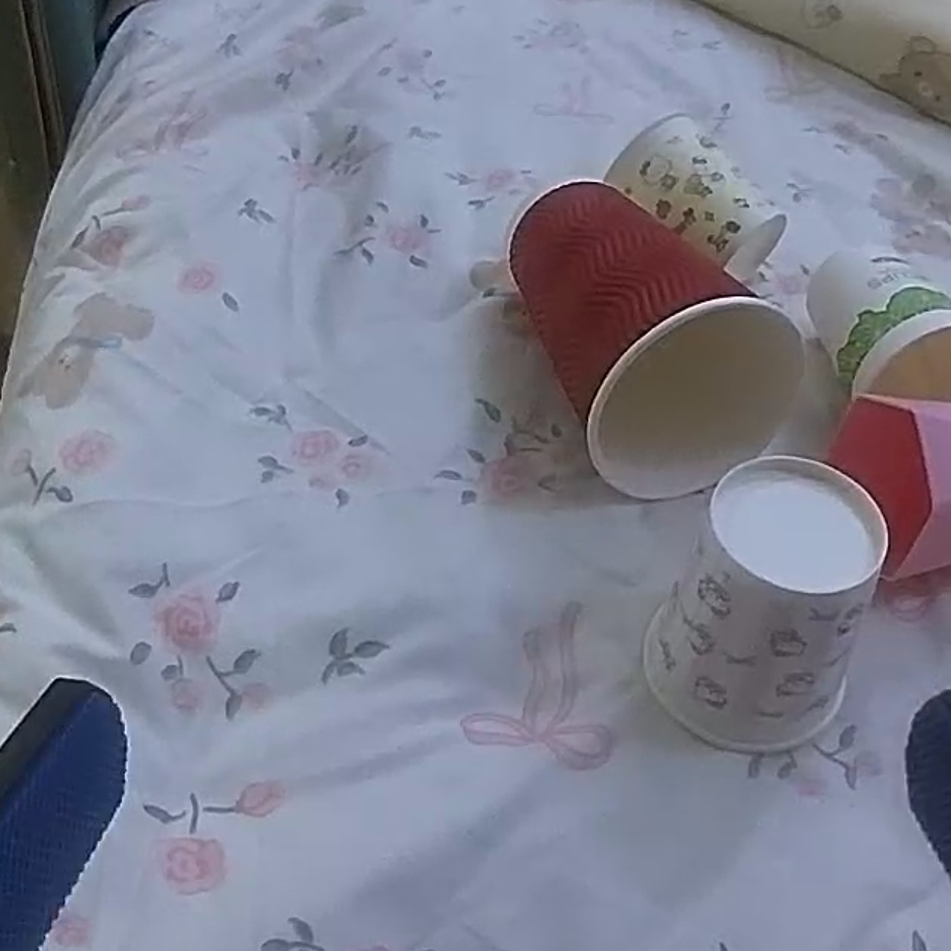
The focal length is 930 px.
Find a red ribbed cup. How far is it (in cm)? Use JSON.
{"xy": [602, 273], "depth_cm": 33.1}
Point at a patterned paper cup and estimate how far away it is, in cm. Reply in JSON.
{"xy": [670, 164], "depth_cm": 40.9}
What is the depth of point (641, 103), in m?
0.553
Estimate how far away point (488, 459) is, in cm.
34.6
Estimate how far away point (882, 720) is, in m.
0.287
